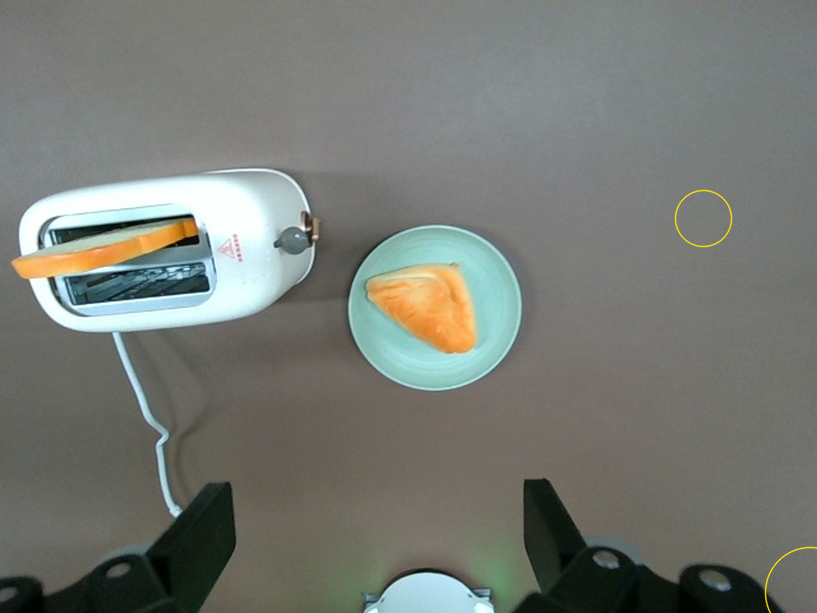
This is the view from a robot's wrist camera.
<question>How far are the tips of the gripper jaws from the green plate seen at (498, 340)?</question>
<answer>Approximately 0.449 metres.</answer>
